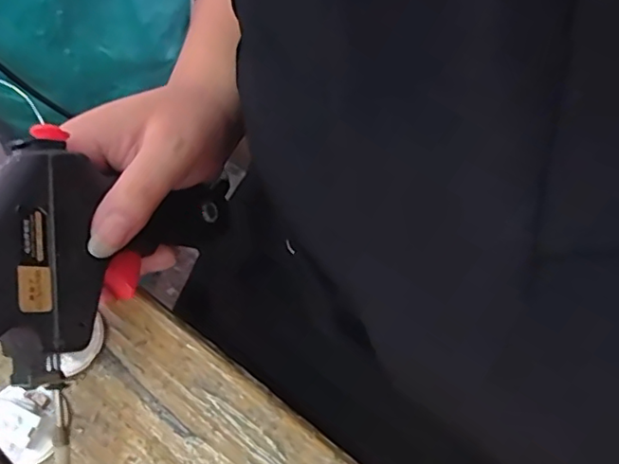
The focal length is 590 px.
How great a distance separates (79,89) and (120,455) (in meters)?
0.591

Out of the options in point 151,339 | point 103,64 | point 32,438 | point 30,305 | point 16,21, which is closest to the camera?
point 30,305

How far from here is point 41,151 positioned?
8.76 inches

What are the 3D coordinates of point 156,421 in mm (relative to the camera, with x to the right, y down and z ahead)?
(-72, 89, 265)

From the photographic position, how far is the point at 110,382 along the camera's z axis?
27.0 cm

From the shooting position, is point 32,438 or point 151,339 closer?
point 32,438

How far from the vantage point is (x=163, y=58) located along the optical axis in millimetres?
774

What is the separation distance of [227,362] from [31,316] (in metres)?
0.103

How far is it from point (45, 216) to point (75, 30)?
1.758 ft

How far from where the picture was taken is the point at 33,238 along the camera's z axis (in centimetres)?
21.0

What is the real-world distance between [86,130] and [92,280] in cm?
7.3

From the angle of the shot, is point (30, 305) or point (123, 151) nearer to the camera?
point (30, 305)

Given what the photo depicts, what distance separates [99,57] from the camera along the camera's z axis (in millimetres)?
711

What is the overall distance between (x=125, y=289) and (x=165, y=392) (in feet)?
0.176

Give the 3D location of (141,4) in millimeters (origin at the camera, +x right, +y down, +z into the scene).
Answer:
(-209, -278, 709)

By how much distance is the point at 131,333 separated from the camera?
0.279 m

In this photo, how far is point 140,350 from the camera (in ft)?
0.907

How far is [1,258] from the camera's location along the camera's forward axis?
0.196m

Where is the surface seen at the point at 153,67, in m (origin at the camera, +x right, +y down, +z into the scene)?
(-0.211, -0.217, 0.766)

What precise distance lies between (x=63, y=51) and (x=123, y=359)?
534mm

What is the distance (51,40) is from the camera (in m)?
0.662

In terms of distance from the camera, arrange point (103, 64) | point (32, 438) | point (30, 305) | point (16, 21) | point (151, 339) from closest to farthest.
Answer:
point (30, 305), point (32, 438), point (151, 339), point (16, 21), point (103, 64)
